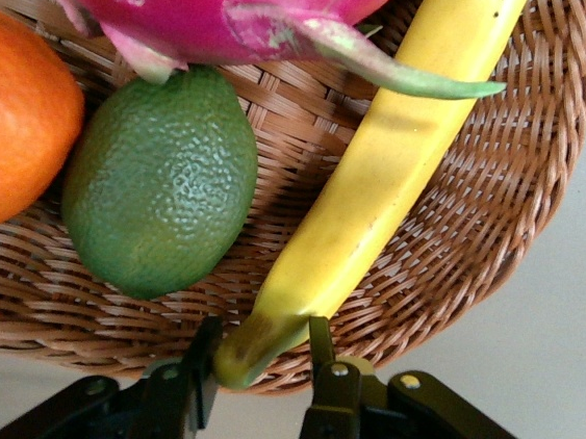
Query: Planning a pinch grasp: is the green fruit @ x=160, y=178 narrower than the 0.17 m finger gap?
Result: yes
Query: Depth estimate for the green fruit @ x=160, y=178, please.
Result: 0.127 m
Query: The dragon fruit @ x=177, y=2 and the banana: which is further from the camera?
Result: the banana
